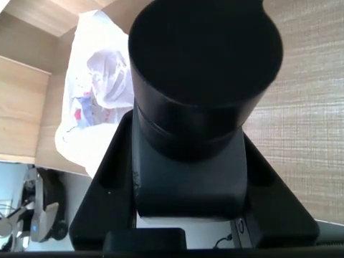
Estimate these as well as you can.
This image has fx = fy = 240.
Operator: What's the camera's distance to the bag at (95,93)?
Robot: About 21.3in
Operator: Need the farther of the spot at (67,150) and the spot at (290,123) from the camera.
Robot: The spot at (67,150)
Operator: Distance of the spot at (46,141) from the lens?
Robot: About 29.6in
